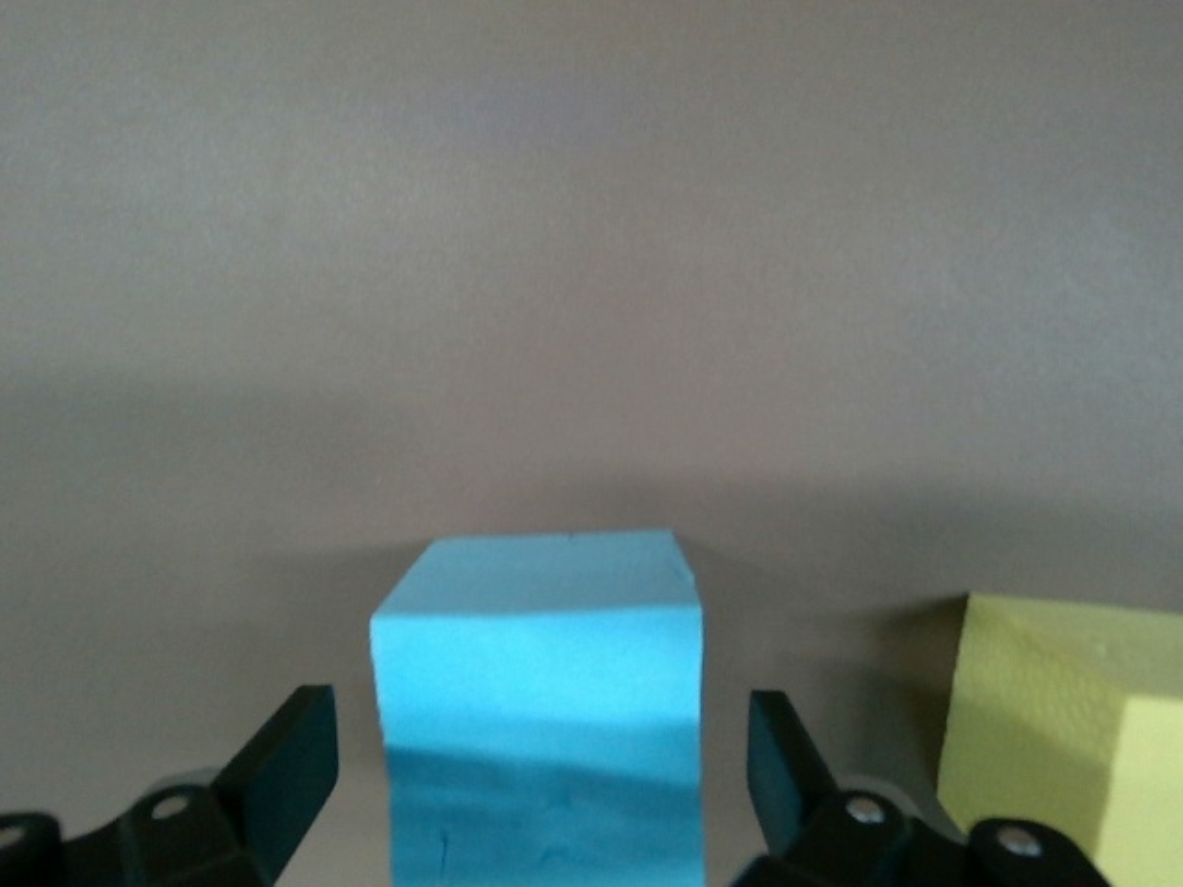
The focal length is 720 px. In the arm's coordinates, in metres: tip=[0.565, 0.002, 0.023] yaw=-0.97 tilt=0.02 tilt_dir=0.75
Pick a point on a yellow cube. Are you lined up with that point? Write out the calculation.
Yellow cube: pixel (1073, 712)
Where the gripper would land: (548, 706)
Error right in the image ≈ 0.111 m
Error up in the image ≈ 0.003 m
Image right, in the arm's axes = (cos(yaw), sin(yaw)) = (cos(-0.97), sin(-0.97)) = (0.565, -0.825)
Image up, in the arm's axes = (-sin(yaw), cos(yaw)) = (0.825, 0.565)
Move = error right * image right + error up * image up = 0.111 * (0.565, -0.825) + 0.003 * (0.825, 0.565) = (0.065, -0.090) m
New position = tip + move = (0.565, 0.002) + (0.065, -0.090) = (0.630, -0.088) m
Distance to move = sqrt(0.065^2 + (-0.090)^2) = 0.111 m
Lined up (within 0.02 m)? 0.111 >= 0.02, so no
